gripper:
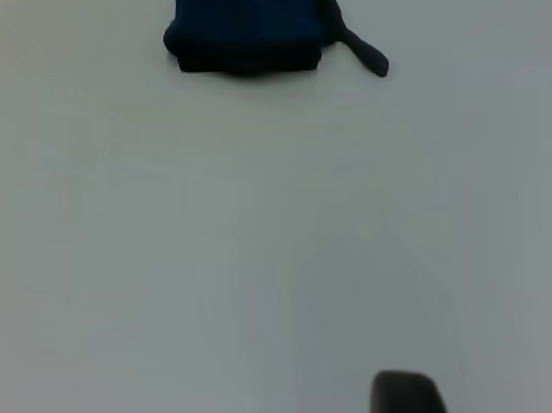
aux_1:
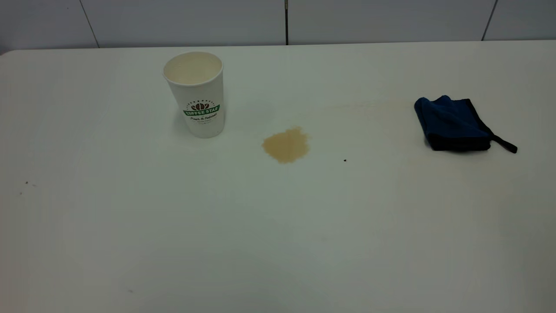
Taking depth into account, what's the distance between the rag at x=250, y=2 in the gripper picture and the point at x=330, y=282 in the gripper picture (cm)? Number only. 18.6
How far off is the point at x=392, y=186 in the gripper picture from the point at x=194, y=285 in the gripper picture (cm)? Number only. 12.5
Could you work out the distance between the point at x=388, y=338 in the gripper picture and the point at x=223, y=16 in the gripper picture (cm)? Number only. 22.0
